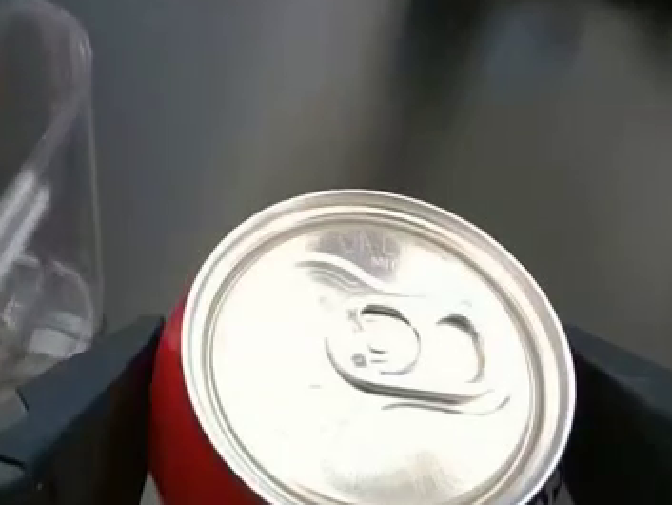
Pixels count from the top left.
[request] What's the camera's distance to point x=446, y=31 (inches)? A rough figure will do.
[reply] Roughly 15 inches from the viewpoint.
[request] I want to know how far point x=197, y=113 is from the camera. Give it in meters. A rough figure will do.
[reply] That's 0.31 meters.
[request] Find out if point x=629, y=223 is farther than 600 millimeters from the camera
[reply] Nope.
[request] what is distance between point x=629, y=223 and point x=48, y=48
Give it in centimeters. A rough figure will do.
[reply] ~31 centimeters
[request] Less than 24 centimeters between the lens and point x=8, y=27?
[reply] Nope.
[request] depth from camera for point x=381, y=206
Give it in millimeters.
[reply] I'd say 100 millimeters.
